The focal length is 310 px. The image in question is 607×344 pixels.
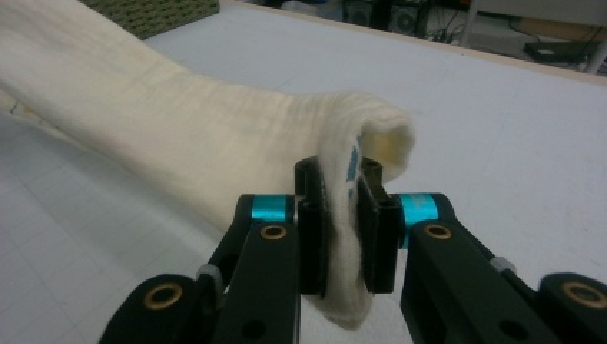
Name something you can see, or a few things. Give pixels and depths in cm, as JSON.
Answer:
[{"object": "cloth", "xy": [344, 221], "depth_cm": 8.5}]

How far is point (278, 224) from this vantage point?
0.225 ft

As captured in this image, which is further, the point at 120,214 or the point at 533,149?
the point at 533,149

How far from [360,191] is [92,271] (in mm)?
170

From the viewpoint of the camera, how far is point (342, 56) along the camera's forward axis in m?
0.376

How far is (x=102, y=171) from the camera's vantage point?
23.9 cm

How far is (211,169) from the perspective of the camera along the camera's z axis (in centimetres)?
14.4

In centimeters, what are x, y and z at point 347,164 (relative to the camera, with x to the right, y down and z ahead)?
(1.3, -0.2, 9.2)

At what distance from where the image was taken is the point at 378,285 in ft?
0.255

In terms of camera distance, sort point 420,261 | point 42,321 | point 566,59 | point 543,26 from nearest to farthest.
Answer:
point 420,261 < point 42,321 < point 566,59 < point 543,26

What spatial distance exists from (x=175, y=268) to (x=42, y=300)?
0.226 feet

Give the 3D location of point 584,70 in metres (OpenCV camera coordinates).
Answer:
(1.353, -0.483, 1.486)

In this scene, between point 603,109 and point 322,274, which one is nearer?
point 322,274

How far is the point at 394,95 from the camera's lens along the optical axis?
30.6cm

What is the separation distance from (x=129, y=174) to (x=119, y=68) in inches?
3.56

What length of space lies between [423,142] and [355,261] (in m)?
0.194

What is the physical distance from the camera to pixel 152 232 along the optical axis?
195 millimetres

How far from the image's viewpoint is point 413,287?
69mm
